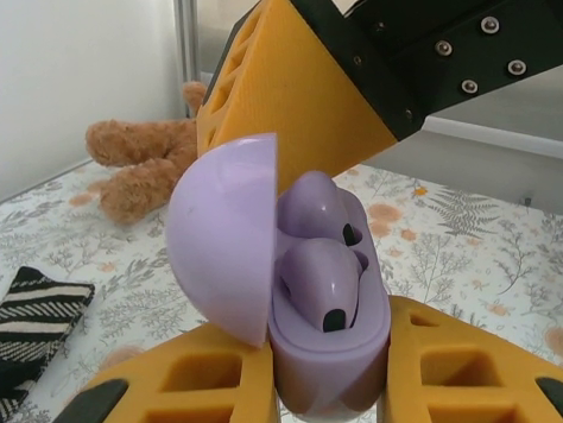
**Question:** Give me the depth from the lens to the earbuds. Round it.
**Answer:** That's 7 centimetres.

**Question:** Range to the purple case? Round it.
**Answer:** Estimated at 7 centimetres.

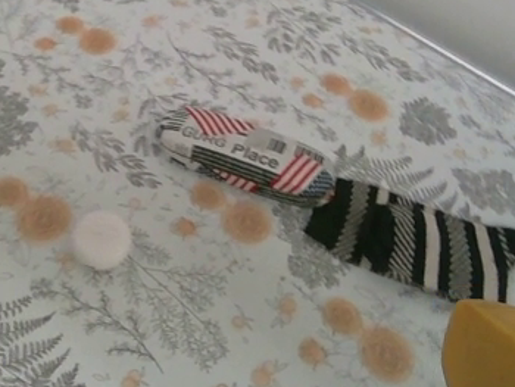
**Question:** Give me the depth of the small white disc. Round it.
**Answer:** That's 46 centimetres.

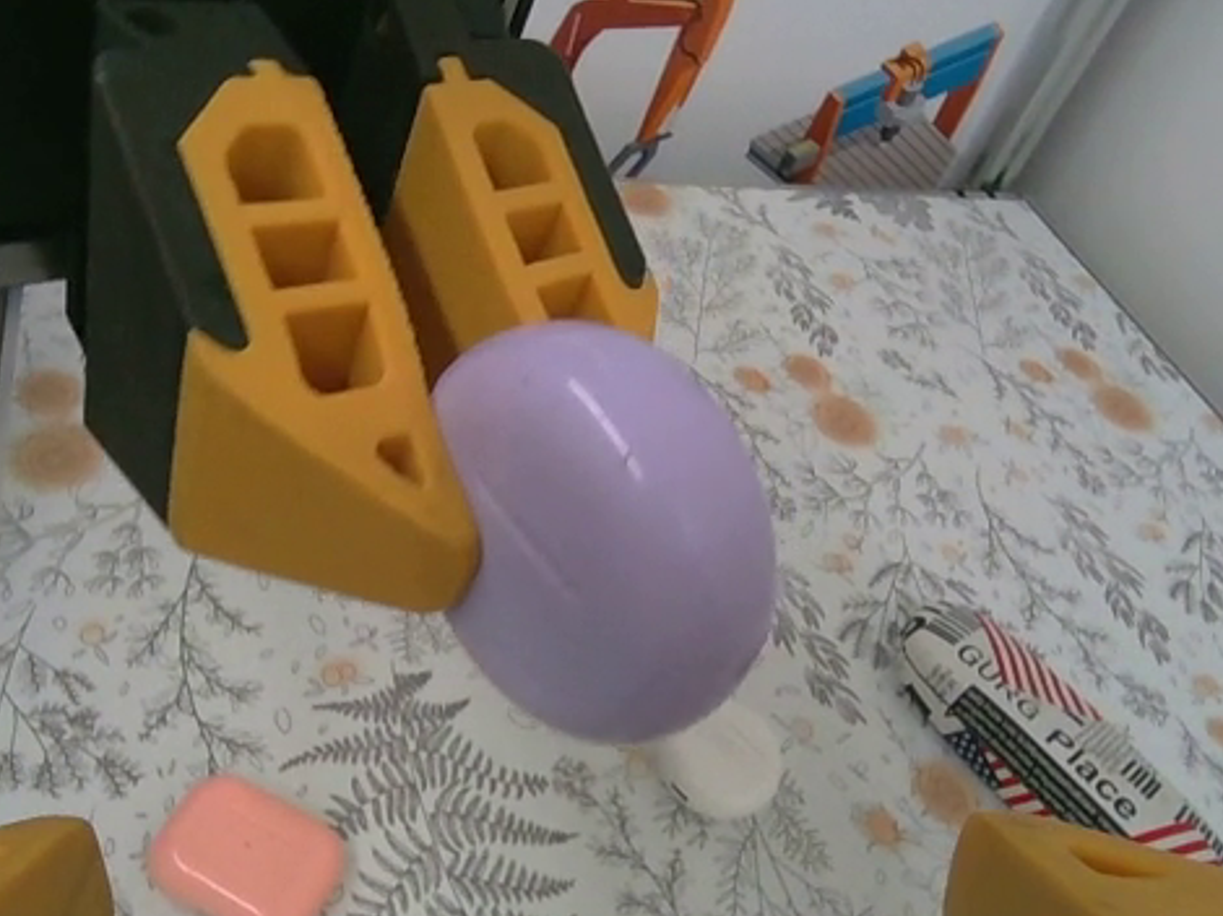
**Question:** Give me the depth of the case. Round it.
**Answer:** That's 10 centimetres.

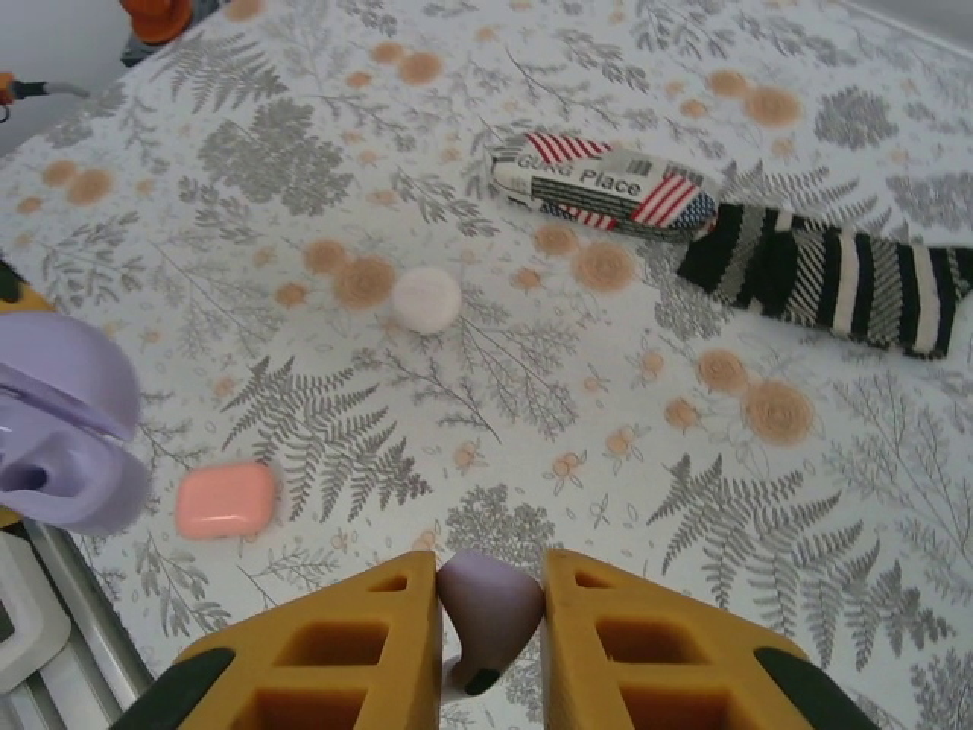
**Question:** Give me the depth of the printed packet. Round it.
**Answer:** That's 41 centimetres.

